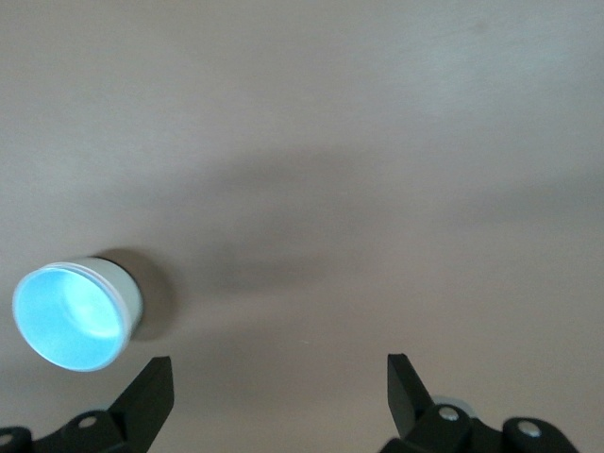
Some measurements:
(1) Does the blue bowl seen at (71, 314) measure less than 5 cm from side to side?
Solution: No
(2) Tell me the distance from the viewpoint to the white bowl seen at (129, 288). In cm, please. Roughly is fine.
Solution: 39
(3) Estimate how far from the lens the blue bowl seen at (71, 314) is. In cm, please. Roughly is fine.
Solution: 40
